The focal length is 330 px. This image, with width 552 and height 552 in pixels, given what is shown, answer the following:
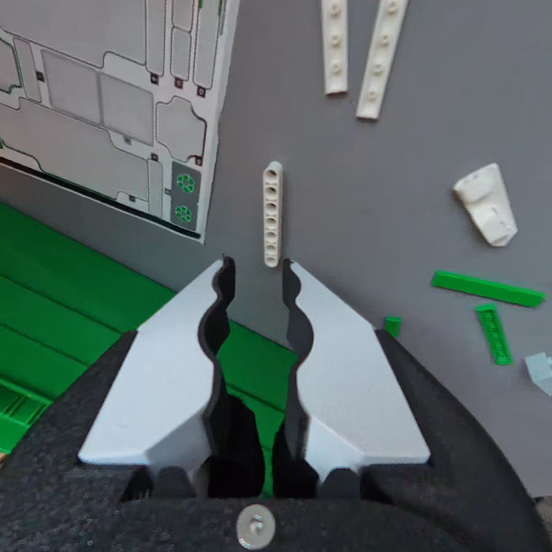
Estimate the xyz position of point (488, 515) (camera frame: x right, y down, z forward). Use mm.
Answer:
(35, 41, 53)

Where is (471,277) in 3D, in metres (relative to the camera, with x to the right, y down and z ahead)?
(0.095, 0.002, 0.166)

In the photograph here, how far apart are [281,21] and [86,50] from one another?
8.4 cm

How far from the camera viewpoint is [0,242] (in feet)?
0.621

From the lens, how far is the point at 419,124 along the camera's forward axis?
0.131 metres

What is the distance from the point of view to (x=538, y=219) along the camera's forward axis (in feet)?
0.467

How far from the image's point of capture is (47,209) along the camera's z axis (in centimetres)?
20.8

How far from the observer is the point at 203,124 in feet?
0.490

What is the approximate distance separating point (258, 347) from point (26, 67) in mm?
193

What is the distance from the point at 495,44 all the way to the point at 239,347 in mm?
186

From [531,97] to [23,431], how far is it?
41.4 centimetres

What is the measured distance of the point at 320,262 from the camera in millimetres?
182

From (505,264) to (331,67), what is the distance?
11.6cm

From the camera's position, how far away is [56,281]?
188 mm

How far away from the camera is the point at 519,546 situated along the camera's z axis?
0.050m

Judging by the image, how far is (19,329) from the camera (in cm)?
15.8

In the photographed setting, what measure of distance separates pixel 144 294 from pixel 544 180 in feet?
0.693

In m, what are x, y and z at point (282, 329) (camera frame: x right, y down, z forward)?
(0.003, 0.039, 0.226)
